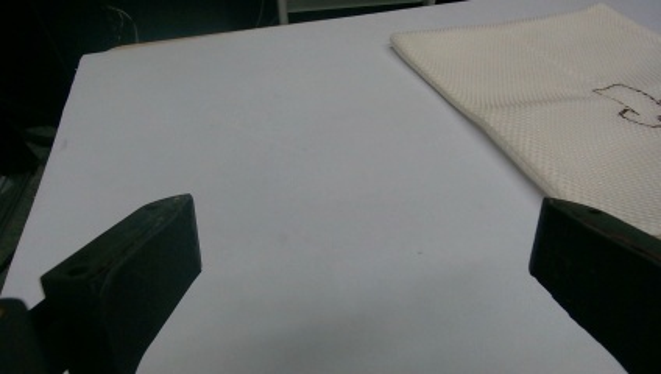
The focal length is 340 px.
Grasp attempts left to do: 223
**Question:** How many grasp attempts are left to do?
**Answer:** There are 223 grasp attempts left to do.

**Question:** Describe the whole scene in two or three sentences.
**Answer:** Two dark gripper fingers reach in from the lower left and lower right over a mostly bare white tabletop. A cream-coloured textured cloth with a dark line marking lies on the right side of the table. The background beyond the table is dark.

**Question:** So how far away from us is the spot at (21, 292) in this picture?
**Answer:** Approximately 17.4 centimeters.

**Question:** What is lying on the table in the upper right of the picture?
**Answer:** A cream textured cloth

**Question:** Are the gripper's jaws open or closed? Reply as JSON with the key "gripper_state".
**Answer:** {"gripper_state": "open"}

